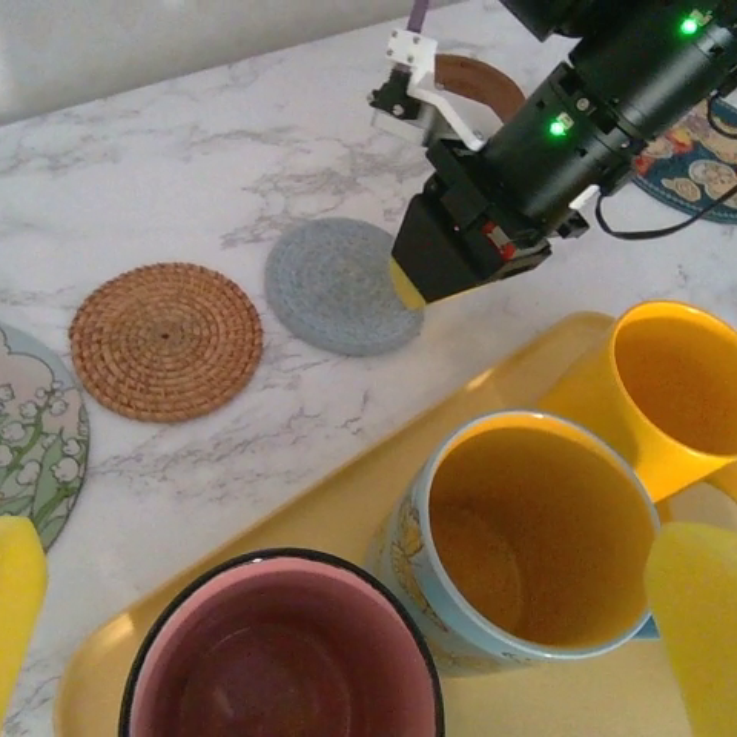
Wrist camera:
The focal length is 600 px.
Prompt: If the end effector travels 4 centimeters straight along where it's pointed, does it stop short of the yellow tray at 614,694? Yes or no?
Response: yes

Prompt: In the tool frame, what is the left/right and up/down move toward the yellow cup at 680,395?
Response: right 17.1 centimeters / down 9.1 centimeters

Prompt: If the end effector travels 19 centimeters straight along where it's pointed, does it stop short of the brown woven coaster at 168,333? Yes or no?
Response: yes

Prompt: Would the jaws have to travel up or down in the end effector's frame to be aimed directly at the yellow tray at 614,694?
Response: down

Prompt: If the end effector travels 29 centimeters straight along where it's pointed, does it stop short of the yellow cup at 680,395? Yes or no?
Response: no

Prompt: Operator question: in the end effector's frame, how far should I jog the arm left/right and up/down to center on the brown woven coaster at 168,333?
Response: left 10.4 centimeters / down 8.2 centimeters

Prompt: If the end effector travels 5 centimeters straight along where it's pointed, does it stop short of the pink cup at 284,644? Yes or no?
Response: yes

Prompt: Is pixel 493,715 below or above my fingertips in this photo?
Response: below

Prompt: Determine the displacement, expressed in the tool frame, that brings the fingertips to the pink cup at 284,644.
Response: left 2.7 centimeters / down 16.4 centimeters / forward 10.1 centimeters

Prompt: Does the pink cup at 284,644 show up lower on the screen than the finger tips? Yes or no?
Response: yes

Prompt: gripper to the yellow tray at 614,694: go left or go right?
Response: right

